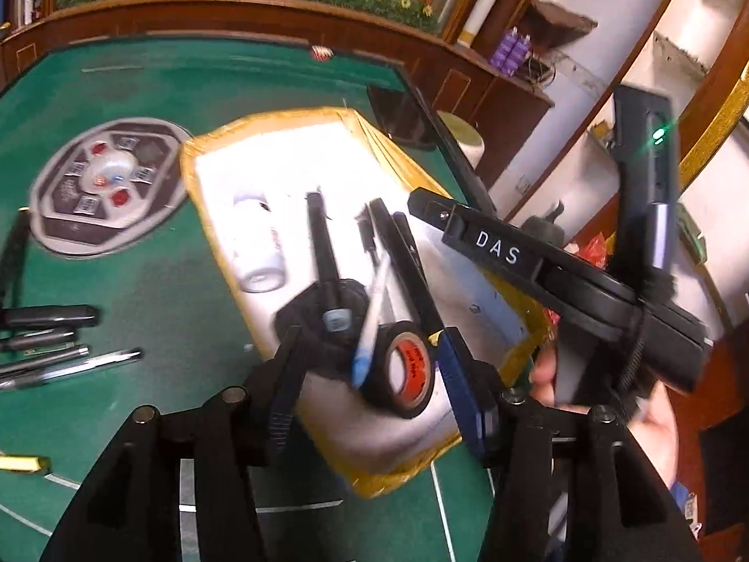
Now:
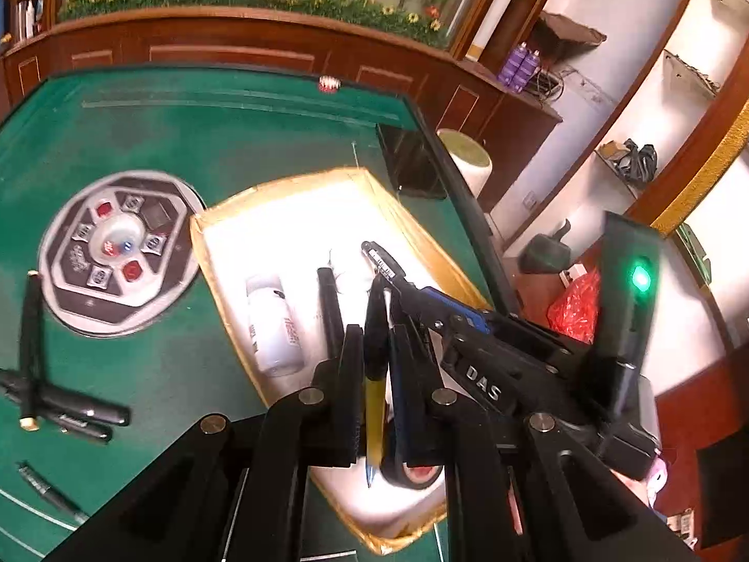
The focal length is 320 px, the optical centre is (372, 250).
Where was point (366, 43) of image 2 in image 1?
[358, 27]
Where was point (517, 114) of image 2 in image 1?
[509, 97]
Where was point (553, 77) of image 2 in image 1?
[544, 63]
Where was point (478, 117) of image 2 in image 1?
[470, 100]
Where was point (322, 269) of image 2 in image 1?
[311, 194]
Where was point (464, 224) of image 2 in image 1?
[454, 172]
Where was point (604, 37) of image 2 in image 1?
[595, 24]
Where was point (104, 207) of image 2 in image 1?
[99, 147]
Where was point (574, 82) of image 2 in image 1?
[566, 67]
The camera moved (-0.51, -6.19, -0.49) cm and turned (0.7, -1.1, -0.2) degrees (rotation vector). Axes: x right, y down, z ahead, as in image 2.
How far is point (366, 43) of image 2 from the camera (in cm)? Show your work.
Match in image 1: (358, 27)
Lens distortion: too large to triangulate
Estimated depth ≈ 103.4 cm
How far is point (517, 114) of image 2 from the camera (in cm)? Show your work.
Match in image 1: (509, 97)
Lens distortion: too large to triangulate
Estimated depth ≈ 123.0 cm
